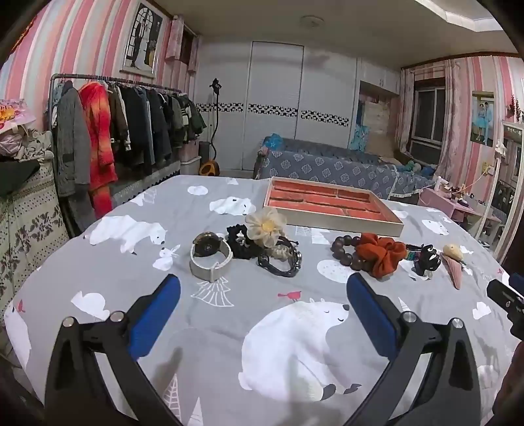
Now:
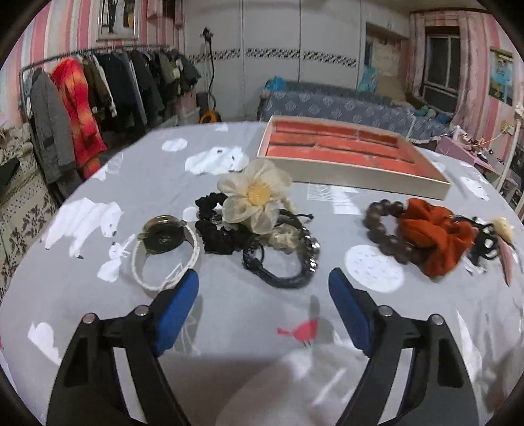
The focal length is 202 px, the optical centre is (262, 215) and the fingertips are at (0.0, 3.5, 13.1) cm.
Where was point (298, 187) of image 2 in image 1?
[289, 227]
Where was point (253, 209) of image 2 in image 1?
[265, 233]
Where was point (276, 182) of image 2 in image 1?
[278, 220]
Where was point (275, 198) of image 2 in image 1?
[277, 228]
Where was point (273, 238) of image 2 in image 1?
[274, 252]
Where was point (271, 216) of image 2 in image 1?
[274, 239]
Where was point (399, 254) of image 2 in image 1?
[354, 265]
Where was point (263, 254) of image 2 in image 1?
[268, 259]
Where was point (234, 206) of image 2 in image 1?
[253, 231]
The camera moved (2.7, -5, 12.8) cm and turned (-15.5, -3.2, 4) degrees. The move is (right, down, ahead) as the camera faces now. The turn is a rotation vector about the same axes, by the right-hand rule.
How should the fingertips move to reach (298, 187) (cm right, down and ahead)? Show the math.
In image 1: (289, 227)
Lens distortion: too large to triangulate
Estimated depth ≈ 26.2 cm
Right of the camera = (x − centre x) × depth / focal length = (298 − 262) × 26.2 / 202 = 4.7 cm
Down from the camera = (y − centre y) × depth / focal length = (187 − 215) × 26.2 / 202 = -3.6 cm
Offset = (right, down, depth) − fingertips = (4.7, -3.6, 26.2) − (0.0, 3.5, 13.1) = (4.7, -7.1, 13.1) cm
Between the fingers? no
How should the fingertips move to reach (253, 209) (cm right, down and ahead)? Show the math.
In image 1: (265, 233)
Lens distortion: small
With the camera's turn undone = (265, 233) rotated by (15.5, 3.2, -4) degrees = (276, 177)
Disparity in y = 177 − 209 = -32 px
Pixels from centre = 177 − 215 = -38 px
Depth = (focal length × move down − pixels from centre × move ahead) / disparity = (202 × (-5) − (-38) × 12.8) / (-32) = (-1010 − (-486.4)) / (-32) = -523.6 / (-32) = 16.4 cm
Right of the camera = (x − centre x) × depth / focal length = (253 − 262) × 16.4 / 202 = -0.7 cm
Down from the camera = (y − centre y) × depth / focal length = (209 − 215) × 16.4 / 202 = -0.5 cm
Offset = (right, down, depth) − fingertips = (-0.7, -0.5, 16.4) − (0.0, 3.5, 13.1) = (-0.7, -4.0, 3.3) cm
Between the fingers? no
